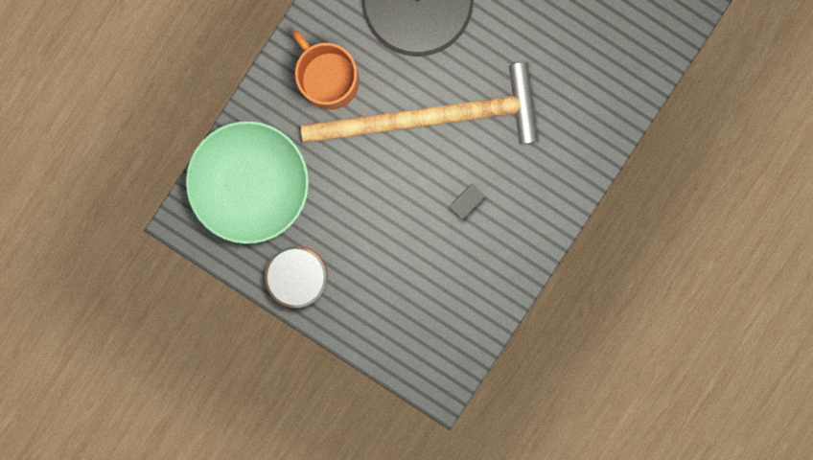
[INFO] estimated depth of the bowl seen at (246, 182): 1.8 m
[INFO] the hammer seen at (441, 114) z-depth: 1.7 m
[INFO] distance from the surface at (365, 15) to the surface at (250, 404): 1.2 m
[INFO] sensor-to-mug seen at (326, 74) distance: 1.8 m
